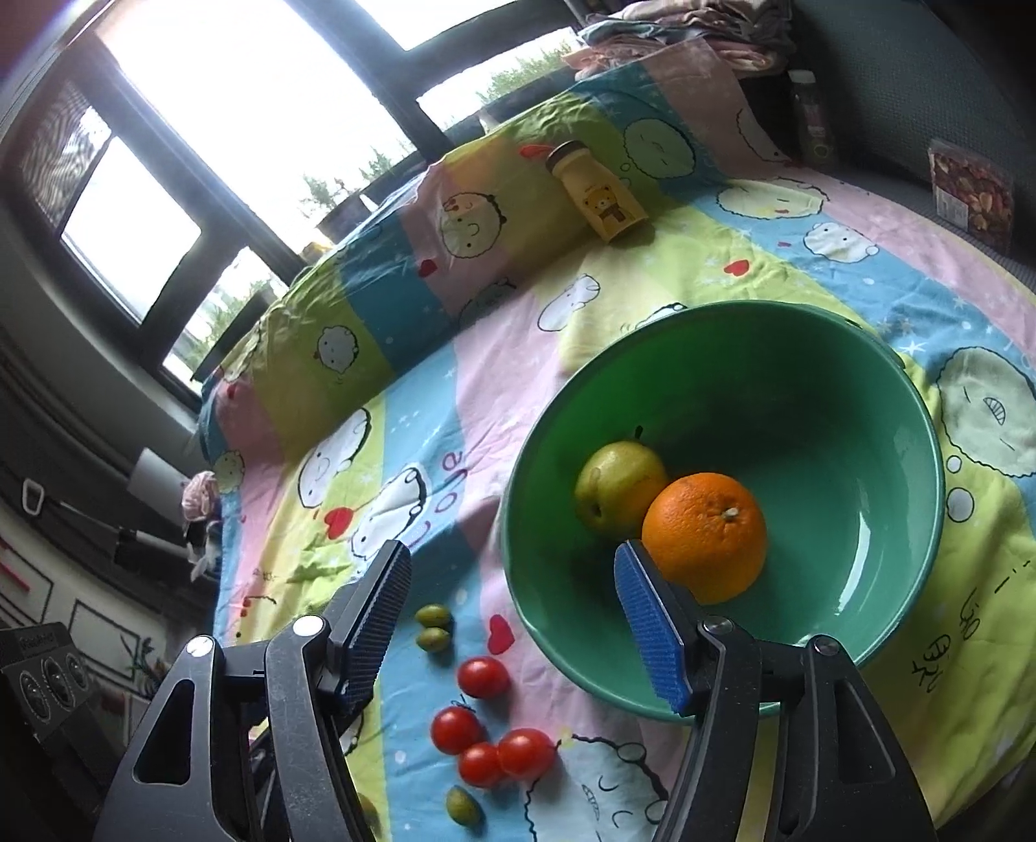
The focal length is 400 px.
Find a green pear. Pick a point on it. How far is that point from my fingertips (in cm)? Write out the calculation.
Where the fingertips would meet: pixel (518, 553), depth ≈ 12.9 cm
Green pear: pixel (620, 480), depth ≈ 19.4 cm
Ahead = object depth - fingertip depth = 19.4 - 12.9 = 6.5 cm
Right of the fingertips ≈ 5.2 cm
Down from the fingertips ≈ -1.8 cm
Distance = √(ahead² + right² + down²) = √(6.5² + 5.2² + (-1.8)²) = 8.5 cm
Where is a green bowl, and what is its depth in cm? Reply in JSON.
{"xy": [785, 399], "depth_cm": 19.2}
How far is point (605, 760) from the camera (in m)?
0.130
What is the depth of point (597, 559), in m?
0.218
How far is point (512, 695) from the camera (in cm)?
20.2
